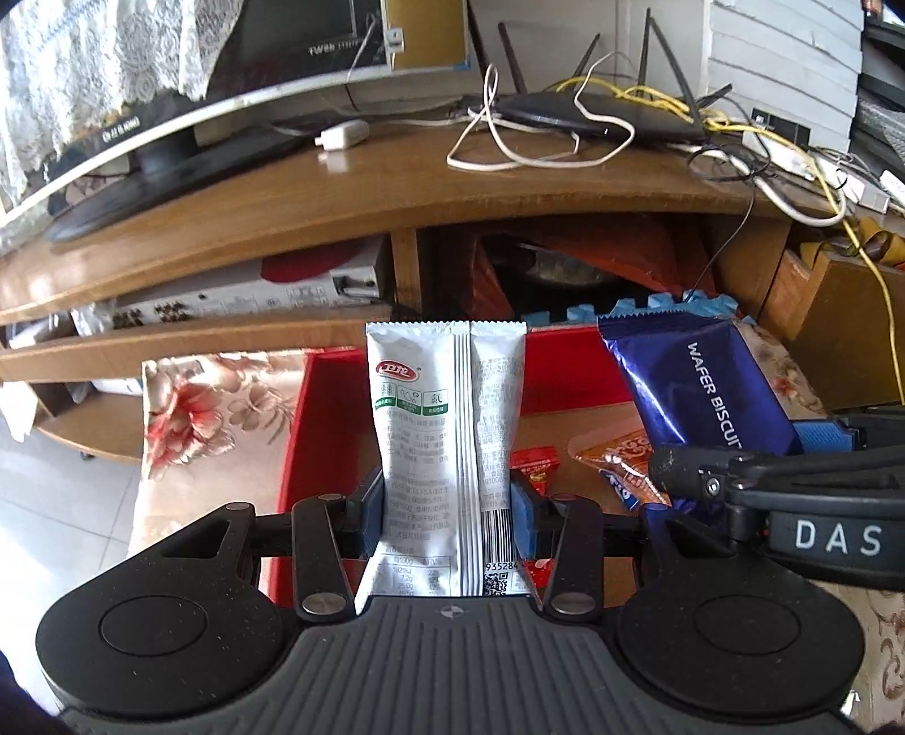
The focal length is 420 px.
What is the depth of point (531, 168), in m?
0.304
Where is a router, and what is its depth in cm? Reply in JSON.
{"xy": [649, 119], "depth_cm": 36.5}
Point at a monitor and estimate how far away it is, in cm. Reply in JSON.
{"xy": [170, 113], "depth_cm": 35.8}
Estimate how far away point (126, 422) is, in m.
0.499
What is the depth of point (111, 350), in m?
0.333
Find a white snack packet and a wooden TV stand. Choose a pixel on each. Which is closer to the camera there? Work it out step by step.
White snack packet: at (447, 430), depth ≈ 14.2 cm
Wooden TV stand: at (396, 193), depth ≈ 28.5 cm
Depths: 14.2 < 28.5
Closer: white snack packet
